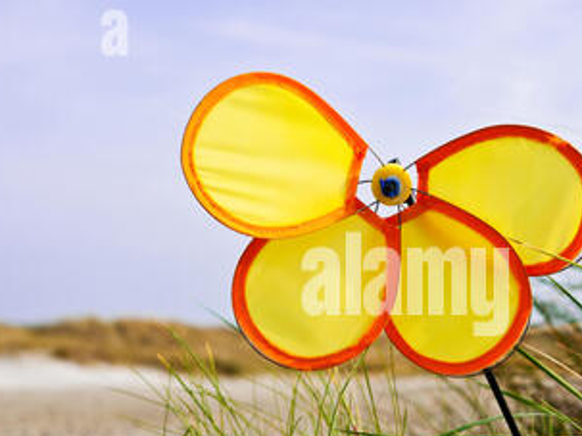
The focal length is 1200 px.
(1) I need the width of the yellow windmill blade near x=271, y=156. (Unit: centimetres) Digits only.
Solution: 12.1
(2) How far away from the viewer does the yellow windmill blade near x=271, y=156 sit? (Unit: centimetres) Digits only.
Solution: 92.7
